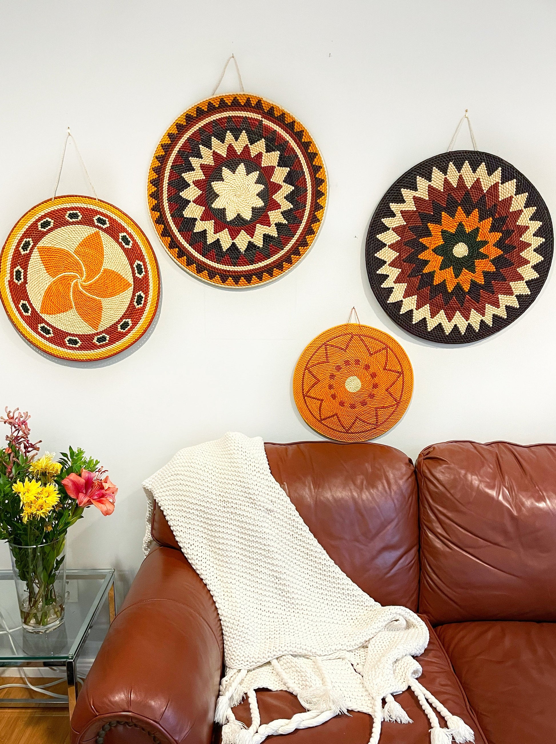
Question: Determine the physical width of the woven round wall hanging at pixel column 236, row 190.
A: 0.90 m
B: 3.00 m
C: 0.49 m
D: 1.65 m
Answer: C

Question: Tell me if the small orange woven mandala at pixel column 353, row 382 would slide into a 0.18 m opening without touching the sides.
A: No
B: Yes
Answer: A

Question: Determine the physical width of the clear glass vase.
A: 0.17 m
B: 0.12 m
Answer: B

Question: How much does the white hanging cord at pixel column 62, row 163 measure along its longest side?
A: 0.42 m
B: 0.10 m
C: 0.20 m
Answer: C

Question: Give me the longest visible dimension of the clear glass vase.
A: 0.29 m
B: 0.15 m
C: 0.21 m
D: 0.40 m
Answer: C

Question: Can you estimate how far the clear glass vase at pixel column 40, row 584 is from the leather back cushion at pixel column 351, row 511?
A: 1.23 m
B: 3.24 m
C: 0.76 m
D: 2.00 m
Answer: C

